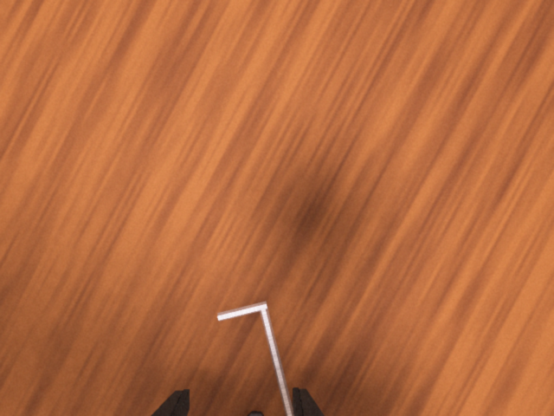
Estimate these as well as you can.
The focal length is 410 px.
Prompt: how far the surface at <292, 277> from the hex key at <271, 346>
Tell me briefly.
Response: Roughly 34mm.

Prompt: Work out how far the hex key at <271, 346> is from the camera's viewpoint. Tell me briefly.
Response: The depth is 195mm.

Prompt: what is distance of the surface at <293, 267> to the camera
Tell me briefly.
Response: Close to 198mm.

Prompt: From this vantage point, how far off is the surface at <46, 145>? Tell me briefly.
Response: Depth: 199mm.

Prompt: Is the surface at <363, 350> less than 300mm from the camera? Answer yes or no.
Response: yes

